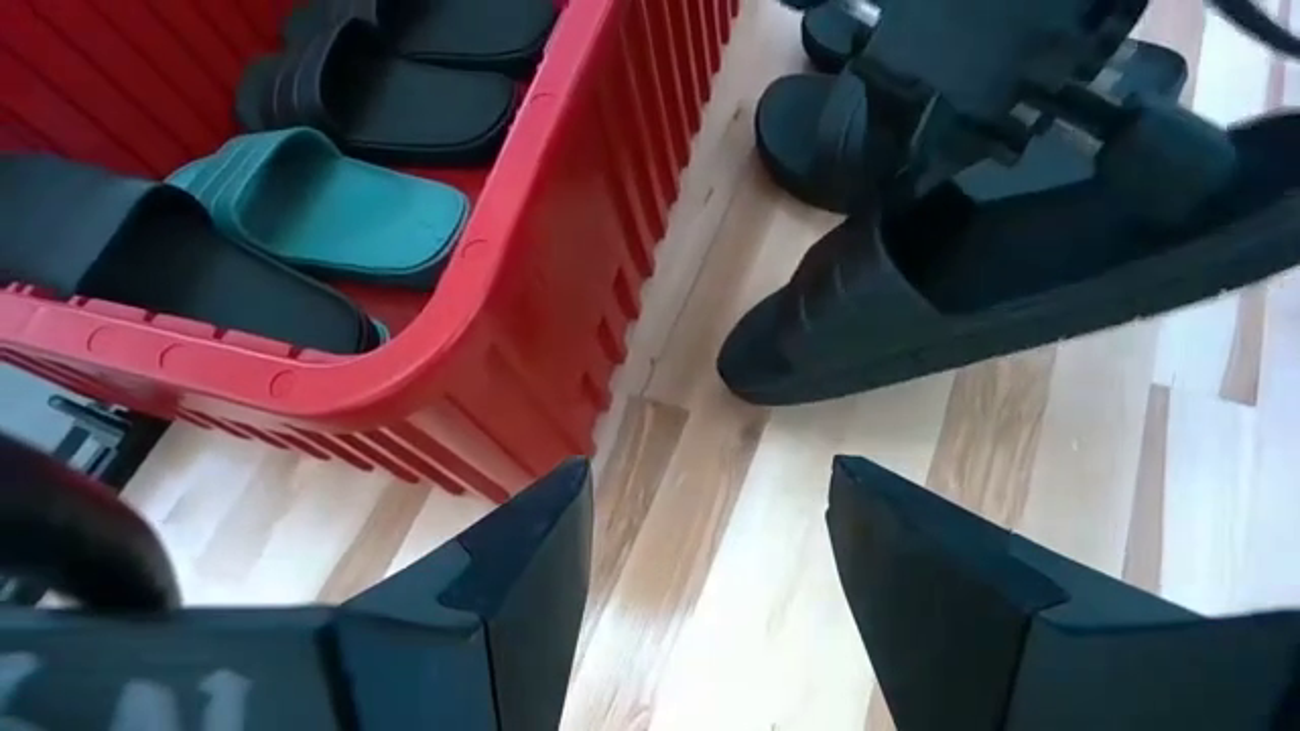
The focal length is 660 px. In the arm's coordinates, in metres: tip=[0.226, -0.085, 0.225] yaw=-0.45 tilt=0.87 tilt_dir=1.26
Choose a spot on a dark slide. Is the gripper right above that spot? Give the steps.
Dark slide: pixel (941, 287)
Going straight down, the gripper lands at: (761, 649)
Error right in the picture ≈ 0.086 m
Error up in the picture ≈ 0.123 m
Picture right, in the arm's axes = (cos(yaw), sin(yaw)) = (cos(-0.45), sin(-0.45)) = (0.900, -0.435)
Picture up, in the arm's axes = (-sin(yaw), cos(yaw)) = (0.435, 0.900)
Move = error right × picture right + error up × picture up = 0.086 × (0.900, -0.435) + 0.123 × (0.435, 0.900) = (0.131, 0.073) m
Goal = tip + move = (0.226, -0.085) + (0.131, 0.073) = (0.357, -0.012) m
Length of the move = √(0.131² + 0.073²) = 0.150 m
Lined up (within 0.02 m)? 0.150 ≥ 0.02, so no
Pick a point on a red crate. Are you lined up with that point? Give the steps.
Red crate: pixel (472, 403)
Going straight down, the gripper lands at: (761, 649)
Error right in the picture ≈ -0.100 m
Error up in the picture ≈ 0.075 m
Picture right, in the arm's axes = (cos(yaw), sin(yaw)) = (cos(-0.45), sin(-0.45)) = (0.900, -0.435)
Picture up, in the arm's axes = (-sin(yaw), cos(yaw)) = (0.435, 0.900)
Move = error right × picture right + error up × picture up = -0.100 × (0.900, -0.435) + 0.075 × (0.435, 0.900) = (-0.057, 0.111) m
Goal = tip + move = (0.226, -0.085) + (-0.057, 0.111) = (0.169, 0.026) m
Length of the move = √((-0.057)² + 0.111²) = 0.125 m
Lined up (within 0.02 m)? 0.125 ≥ 0.02, so no
